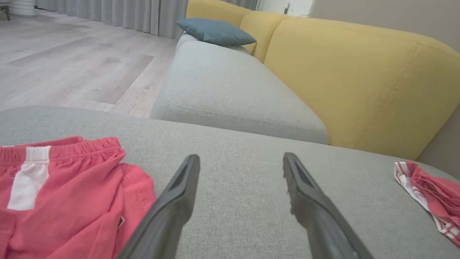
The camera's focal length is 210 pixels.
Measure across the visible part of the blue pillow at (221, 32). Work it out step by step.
Actual size ≈ 65.1 cm
Endpoints: (176, 22), (256, 41)
Size in pixels = √((256 − 176)² + (41 − 22)²) = 82 px
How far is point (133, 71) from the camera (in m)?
1.63
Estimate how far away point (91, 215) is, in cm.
15.6
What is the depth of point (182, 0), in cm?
309.5
